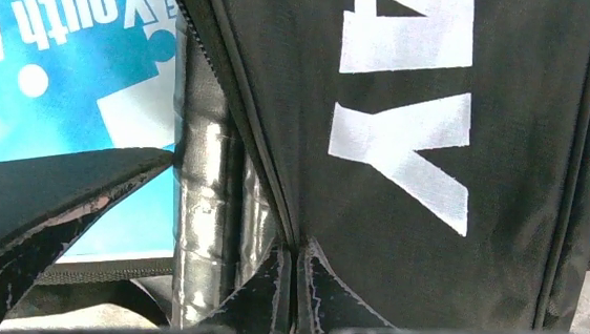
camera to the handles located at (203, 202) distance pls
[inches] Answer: 6.0 in
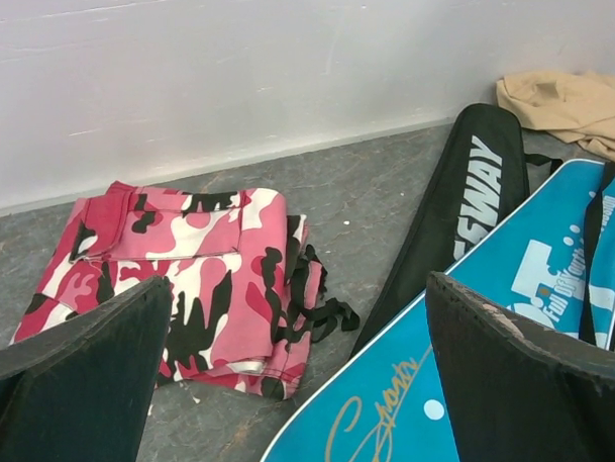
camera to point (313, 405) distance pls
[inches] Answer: 15.3 in
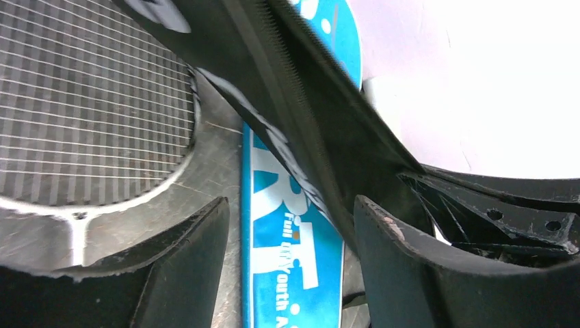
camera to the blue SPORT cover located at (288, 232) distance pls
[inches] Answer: 14.5 in
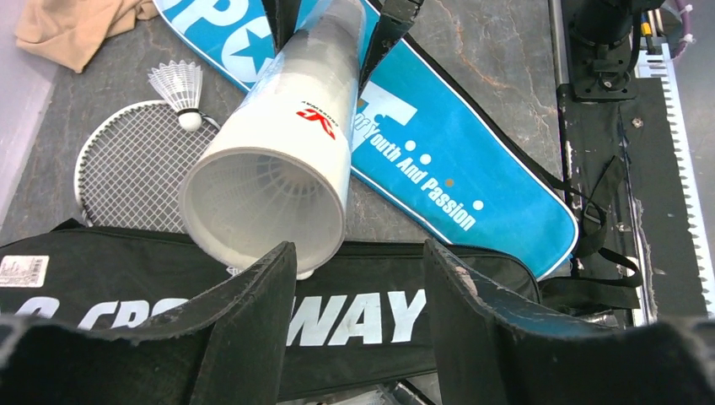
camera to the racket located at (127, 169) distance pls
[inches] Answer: 18.5 in
